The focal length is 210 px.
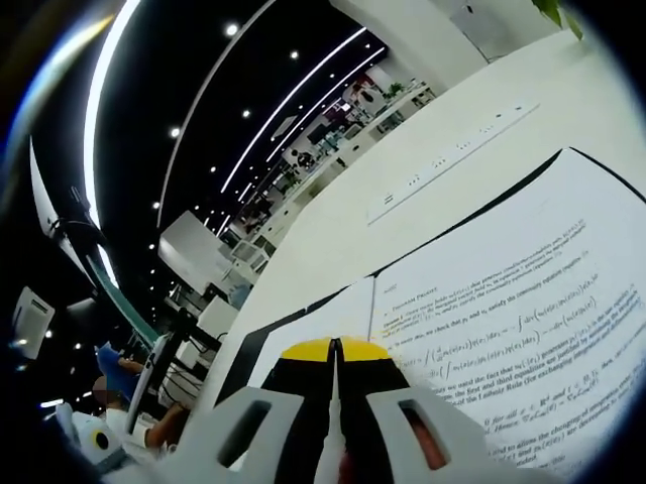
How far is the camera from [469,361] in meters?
0.070

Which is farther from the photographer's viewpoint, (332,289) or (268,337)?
(268,337)

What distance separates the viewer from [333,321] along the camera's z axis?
18.2 cm

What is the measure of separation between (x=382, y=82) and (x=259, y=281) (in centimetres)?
734.8

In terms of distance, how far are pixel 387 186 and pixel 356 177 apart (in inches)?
10.15

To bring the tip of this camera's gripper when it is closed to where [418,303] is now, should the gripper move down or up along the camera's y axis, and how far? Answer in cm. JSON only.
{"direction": "up", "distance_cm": 2.6}

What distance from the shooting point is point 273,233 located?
2708mm

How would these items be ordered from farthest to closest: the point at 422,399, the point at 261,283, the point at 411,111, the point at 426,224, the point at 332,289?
the point at 411,111
the point at 261,283
the point at 332,289
the point at 426,224
the point at 422,399

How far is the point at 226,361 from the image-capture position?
34.4 centimetres

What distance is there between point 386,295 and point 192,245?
4.738 meters

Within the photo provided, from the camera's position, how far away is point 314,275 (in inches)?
12.23

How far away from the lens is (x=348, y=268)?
24.5 cm

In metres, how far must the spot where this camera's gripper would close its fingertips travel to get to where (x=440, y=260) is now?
0.087

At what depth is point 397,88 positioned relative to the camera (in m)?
3.966

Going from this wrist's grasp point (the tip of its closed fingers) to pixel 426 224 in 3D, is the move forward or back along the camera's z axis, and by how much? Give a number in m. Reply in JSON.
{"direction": "forward", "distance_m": 0.059}

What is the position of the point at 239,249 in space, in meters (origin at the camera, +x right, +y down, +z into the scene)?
(-1.385, 0.046, 3.048)

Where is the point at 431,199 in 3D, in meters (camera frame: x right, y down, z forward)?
(0.107, -0.051, 0.206)

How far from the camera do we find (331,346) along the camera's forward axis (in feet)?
0.336

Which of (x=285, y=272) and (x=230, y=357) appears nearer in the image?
(x=230, y=357)

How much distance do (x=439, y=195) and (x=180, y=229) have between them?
5.046 metres

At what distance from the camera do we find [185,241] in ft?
12.442

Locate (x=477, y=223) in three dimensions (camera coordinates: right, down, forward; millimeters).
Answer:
(102, -16, 122)

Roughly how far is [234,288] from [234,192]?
109.25 inches

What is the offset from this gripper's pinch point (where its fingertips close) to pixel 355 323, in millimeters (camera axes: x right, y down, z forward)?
(15, -3, 30)

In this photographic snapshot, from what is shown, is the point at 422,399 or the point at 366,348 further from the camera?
the point at 366,348

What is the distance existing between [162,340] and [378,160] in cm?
66.6

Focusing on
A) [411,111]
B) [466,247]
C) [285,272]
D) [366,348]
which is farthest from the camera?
[411,111]
